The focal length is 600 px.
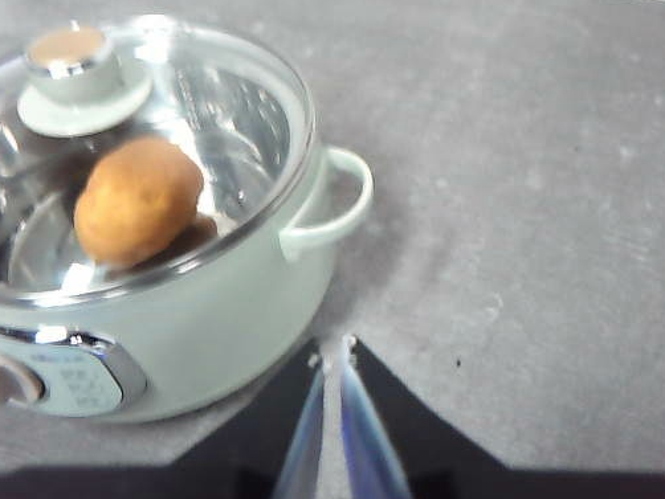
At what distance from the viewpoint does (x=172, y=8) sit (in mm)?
726

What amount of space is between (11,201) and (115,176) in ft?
0.300

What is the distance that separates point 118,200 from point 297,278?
11.5 cm

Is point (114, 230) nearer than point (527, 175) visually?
Yes

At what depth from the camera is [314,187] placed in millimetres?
327

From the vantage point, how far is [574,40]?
61.5cm

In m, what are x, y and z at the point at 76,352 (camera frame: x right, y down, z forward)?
(-0.121, 0.049, 0.284)

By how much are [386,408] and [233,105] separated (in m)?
0.339

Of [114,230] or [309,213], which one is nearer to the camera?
[309,213]

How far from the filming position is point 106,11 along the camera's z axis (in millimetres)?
732

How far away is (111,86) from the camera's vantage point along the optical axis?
0.310 meters

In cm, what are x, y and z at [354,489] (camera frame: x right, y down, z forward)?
(0.4, 4.5, 11.3)

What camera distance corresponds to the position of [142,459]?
1.178 feet

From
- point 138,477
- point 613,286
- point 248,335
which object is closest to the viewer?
point 138,477

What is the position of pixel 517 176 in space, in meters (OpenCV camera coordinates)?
(0.152, -0.060, 0.491)

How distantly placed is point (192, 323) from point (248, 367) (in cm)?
6.2

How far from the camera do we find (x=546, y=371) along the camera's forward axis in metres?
0.376

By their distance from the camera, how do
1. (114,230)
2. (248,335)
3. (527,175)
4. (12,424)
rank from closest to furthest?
(248,335)
(114,230)
(12,424)
(527,175)

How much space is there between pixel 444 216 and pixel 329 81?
21.6 cm

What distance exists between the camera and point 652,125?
519mm

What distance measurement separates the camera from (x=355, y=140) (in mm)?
537

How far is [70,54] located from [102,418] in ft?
0.631

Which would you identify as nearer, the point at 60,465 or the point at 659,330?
the point at 60,465
